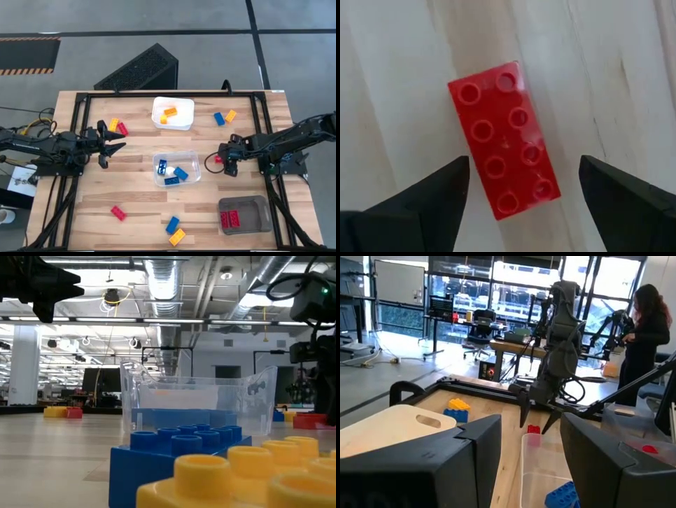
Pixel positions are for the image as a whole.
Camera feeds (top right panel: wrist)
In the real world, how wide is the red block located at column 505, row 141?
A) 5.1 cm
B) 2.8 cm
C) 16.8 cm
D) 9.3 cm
B
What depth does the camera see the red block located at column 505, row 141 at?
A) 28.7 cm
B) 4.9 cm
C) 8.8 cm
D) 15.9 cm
C
